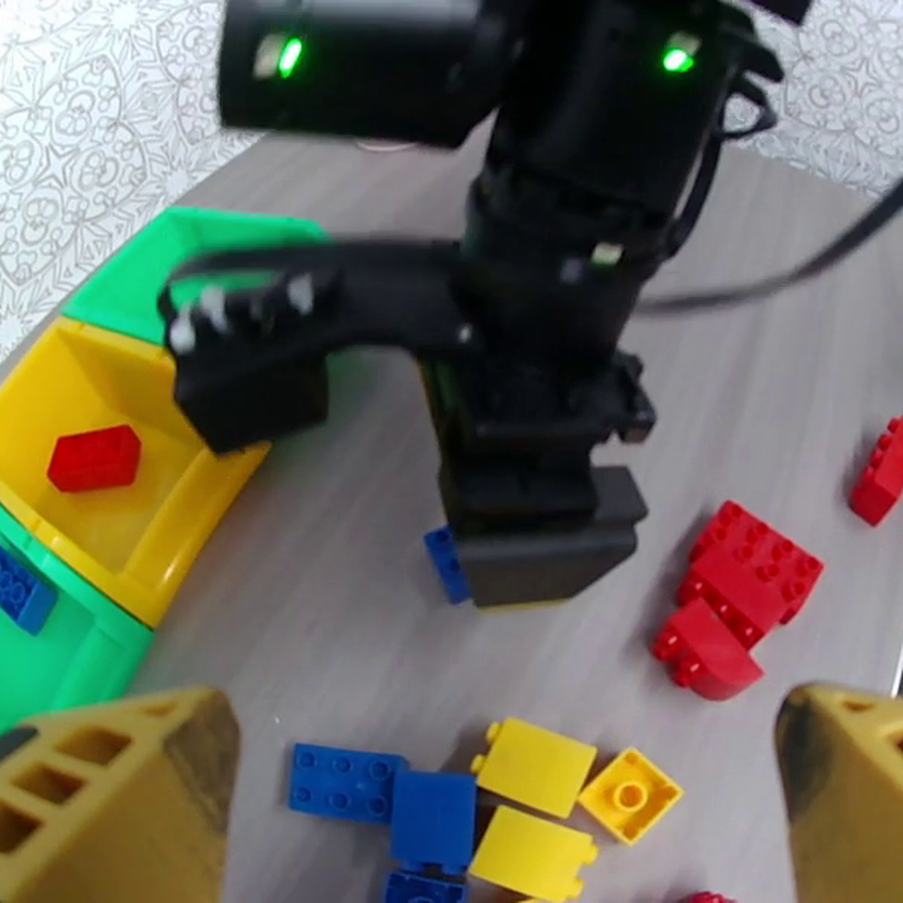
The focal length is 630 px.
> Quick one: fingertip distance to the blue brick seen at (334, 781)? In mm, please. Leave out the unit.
177
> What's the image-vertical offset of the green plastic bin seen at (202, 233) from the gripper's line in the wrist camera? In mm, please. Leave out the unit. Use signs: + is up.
31
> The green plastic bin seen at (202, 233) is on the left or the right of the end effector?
left
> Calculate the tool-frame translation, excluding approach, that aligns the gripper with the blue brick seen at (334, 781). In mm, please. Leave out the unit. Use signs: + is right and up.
[-67, -147]
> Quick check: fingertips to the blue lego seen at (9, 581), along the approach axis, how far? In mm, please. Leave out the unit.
146
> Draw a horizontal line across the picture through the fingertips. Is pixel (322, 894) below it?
yes
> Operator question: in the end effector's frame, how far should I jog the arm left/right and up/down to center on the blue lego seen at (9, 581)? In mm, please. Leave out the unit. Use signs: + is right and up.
[-292, -122]
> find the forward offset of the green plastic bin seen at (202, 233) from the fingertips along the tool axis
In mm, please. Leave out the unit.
350
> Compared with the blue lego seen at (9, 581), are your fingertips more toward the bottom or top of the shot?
bottom
